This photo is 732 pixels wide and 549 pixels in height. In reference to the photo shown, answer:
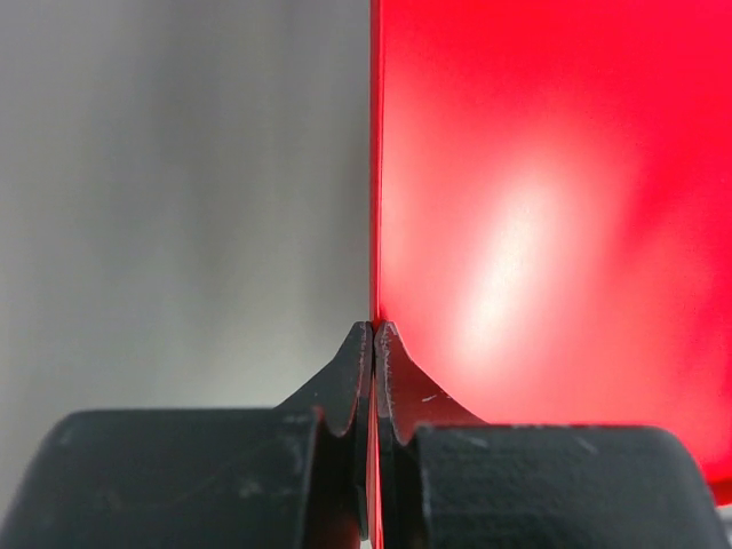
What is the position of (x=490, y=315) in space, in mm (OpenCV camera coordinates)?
(45, 15, 169)

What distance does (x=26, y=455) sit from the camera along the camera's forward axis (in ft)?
0.760

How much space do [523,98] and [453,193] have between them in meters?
0.040

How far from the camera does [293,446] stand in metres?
0.033

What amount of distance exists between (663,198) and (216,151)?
208 mm

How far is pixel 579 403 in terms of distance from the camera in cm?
18.8

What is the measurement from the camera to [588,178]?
0.164m

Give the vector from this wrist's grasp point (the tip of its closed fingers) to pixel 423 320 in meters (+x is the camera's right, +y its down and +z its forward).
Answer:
(0.018, -0.003, 0.013)

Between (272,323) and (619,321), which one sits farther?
(272,323)

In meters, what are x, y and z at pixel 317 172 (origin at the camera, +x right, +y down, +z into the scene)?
(-0.031, -0.059, 0.258)

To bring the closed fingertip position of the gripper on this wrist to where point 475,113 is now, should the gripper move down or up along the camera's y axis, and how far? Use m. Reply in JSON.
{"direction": "up", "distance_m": 0.073}

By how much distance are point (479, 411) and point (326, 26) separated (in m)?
0.211

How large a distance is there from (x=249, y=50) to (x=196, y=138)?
53 mm

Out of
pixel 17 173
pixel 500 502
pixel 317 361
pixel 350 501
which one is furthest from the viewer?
pixel 317 361

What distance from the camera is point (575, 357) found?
182 millimetres

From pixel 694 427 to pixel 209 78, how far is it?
0.289 metres

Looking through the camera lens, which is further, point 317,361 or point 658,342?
point 317,361

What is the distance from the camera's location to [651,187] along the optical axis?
6.73 inches

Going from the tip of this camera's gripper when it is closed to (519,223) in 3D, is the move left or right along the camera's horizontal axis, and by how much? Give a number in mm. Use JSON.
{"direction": "right", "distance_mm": 53}

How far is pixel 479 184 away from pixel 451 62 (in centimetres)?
4.1

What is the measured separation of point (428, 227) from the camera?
155 millimetres

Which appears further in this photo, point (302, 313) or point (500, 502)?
point (302, 313)

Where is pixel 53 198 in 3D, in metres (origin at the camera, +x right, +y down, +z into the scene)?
(-0.152, -0.037, 0.211)

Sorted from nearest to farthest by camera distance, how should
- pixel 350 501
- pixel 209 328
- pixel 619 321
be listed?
pixel 350 501 < pixel 619 321 < pixel 209 328

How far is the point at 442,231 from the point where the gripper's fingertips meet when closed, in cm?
4.2

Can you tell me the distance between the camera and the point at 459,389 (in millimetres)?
172

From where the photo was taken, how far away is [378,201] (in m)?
0.145
